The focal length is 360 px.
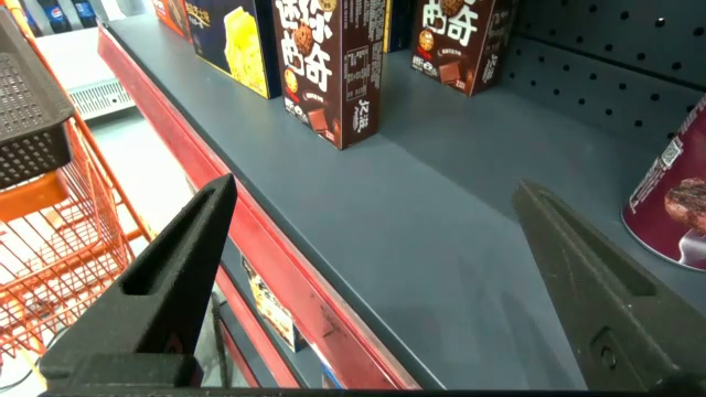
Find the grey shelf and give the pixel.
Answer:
(441, 244)

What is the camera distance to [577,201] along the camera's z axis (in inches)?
11.02
